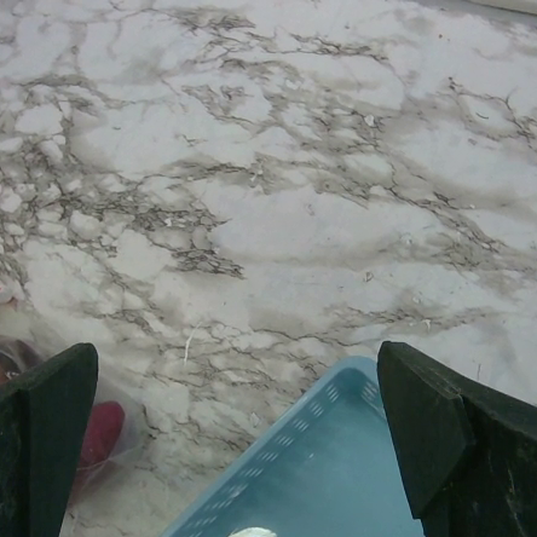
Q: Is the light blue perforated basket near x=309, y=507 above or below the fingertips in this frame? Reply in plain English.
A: The light blue perforated basket near x=309, y=507 appears below the fingertips in the frame.
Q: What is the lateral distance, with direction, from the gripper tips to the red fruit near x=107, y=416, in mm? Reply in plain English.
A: The left/right displacement of the red fruit near x=107, y=416 relative to the tool tip is 102 mm to the left.
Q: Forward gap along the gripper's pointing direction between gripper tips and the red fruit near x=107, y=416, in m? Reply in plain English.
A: Along where the gripper points, the separation between its tips and the red fruit near x=107, y=416 is 0.071 m.
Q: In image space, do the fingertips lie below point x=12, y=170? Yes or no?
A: Yes.
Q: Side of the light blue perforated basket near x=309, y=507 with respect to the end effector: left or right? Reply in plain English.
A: From the hand's current position, the light blue perforated basket near x=309, y=507 is to the right.
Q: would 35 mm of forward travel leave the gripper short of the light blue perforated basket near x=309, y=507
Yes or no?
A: No
